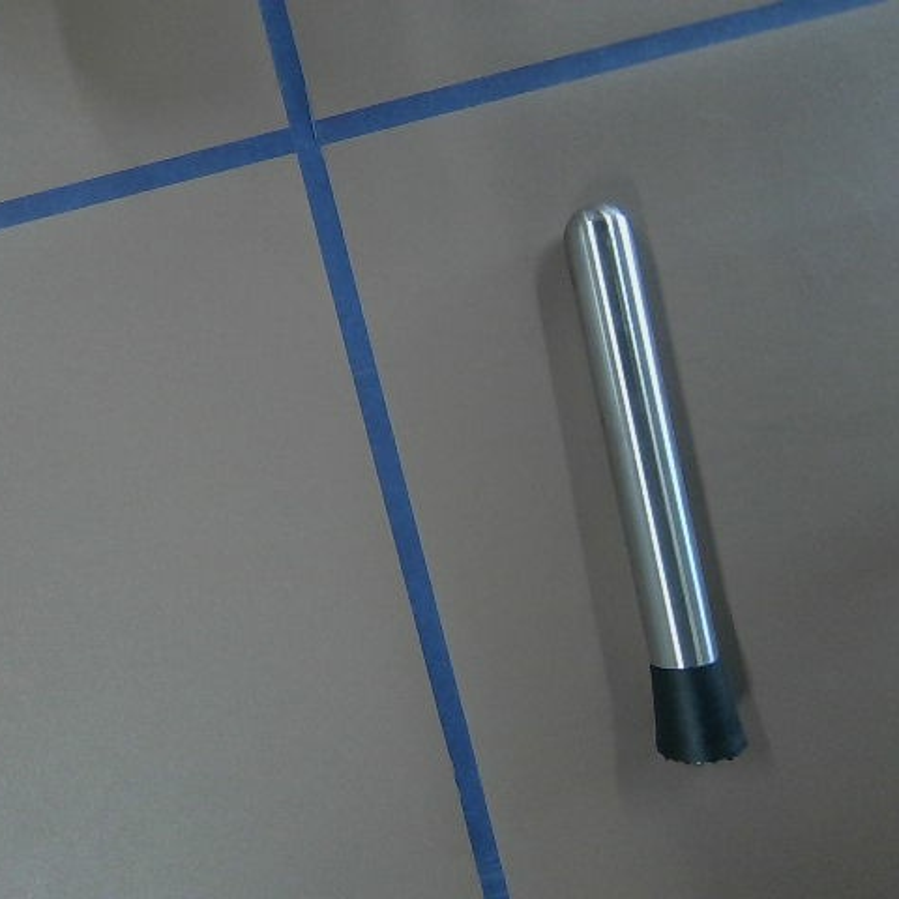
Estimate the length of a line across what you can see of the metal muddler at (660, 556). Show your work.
Physical size ≈ 21.0 cm
Edge pixels: (584, 210), (705, 760)
Size in pixels = √((705 − 584)² + (760 − 210)²) = 563 px
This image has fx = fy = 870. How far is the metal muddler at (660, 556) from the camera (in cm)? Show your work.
Depth = focal length × physical size ÷ size in pixels = 870 × 21.0 ÷ 563 = 32.5 cm
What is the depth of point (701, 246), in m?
0.34
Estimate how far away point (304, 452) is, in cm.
34.1
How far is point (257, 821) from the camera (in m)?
0.35
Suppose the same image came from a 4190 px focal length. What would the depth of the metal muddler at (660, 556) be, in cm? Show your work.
Depth = focal length × physical size ÷ size in pixels = 4190 × 21.0 ÷ 563 = 156.3 cm
